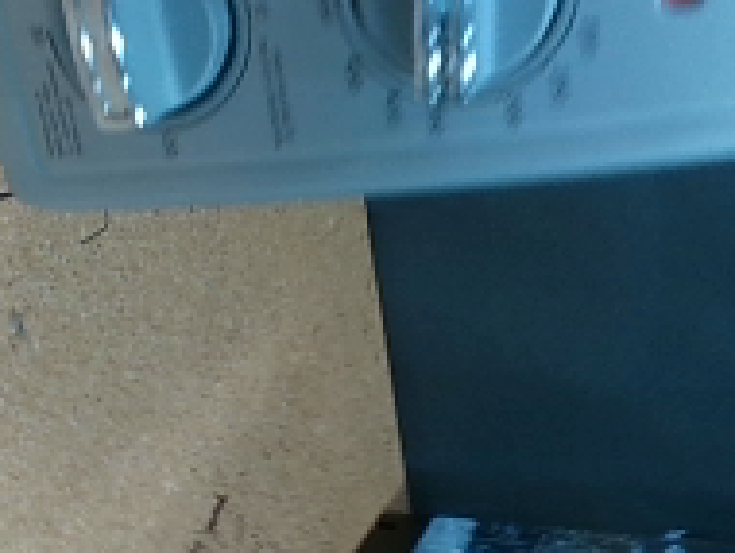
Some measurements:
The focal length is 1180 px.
1. Do you think the surface at x=32, y=404 or the surface at x=647, y=338 is closer to the camera?
the surface at x=32, y=404
2. So how far away from us is the surface at x=678, y=334 in this picture in centimeters?
58.4cm
3. Give me the range from the camera to the surface at x=535, y=342. Measure in centimeters.
61.8cm
4. Estimate the distance that separates the surface at x=307, y=489 and the surface at x=264, y=52. Measure in centimeters.
36.8cm
5. Checking: how far is the surface at x=264, y=52 from my camera right now in centimeters?
22.3cm
6. Please determine how far apart the surface at x=129, y=245 and the surface at x=535, y=342 are. Measure in centimeters.
26.6cm
7. does the surface at x=307, y=489 exceed 40cm in distance from the camera
Yes or no?
yes
